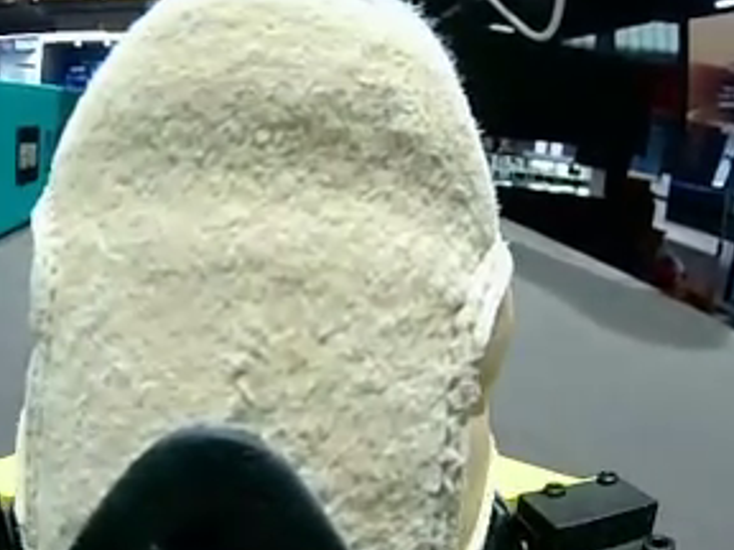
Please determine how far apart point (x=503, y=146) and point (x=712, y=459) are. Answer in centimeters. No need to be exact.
~274 centimeters

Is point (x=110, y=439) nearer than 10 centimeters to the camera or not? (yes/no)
yes

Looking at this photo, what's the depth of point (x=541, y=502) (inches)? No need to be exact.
~3 inches

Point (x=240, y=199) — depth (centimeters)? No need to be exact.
~6 centimeters

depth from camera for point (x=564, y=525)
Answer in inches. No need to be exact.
~3 inches

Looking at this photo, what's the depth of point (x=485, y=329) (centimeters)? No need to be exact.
~6 centimeters

